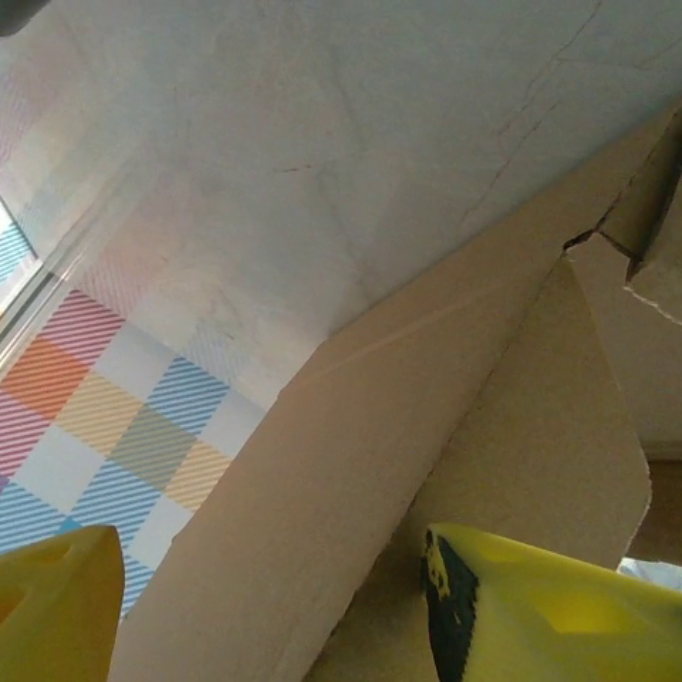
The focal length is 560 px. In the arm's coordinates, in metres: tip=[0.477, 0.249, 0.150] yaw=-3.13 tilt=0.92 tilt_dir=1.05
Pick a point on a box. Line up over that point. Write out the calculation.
Box: pixel (493, 398)
Where the gripper would land: (579, 50)
Offset right in the picture ≈ 0.023 m (as if seen from straight overhead; perspective puts the point's pixel left of the landing spot)
Offset up in the picture ≈ -0.016 m
Picture right, in the arm's axes = (cos(yaw), sin(yaw)) = (cos(-3.13), sin(-3.13)) = (-1.000, -0.012)
Picture up, in the arm's axes = (-sin(yaw), cos(yaw)) = (0.012, -1.000)
Move = offset right × picture right + offset up × picture up = 0.023 × (-1.000, -0.012) + (-0.016) × (0.012, -1.000) = (-0.023, 0.016) m
Goal = tip + move = (0.477, 0.249) + (-0.023, 0.016) = (0.454, 0.265) m
Distance to move = √((-0.023)² + 0.016²) = 0.028 m
Lined up before the move (within 0.02 m)? 0.028 ≥ 0.02, so no
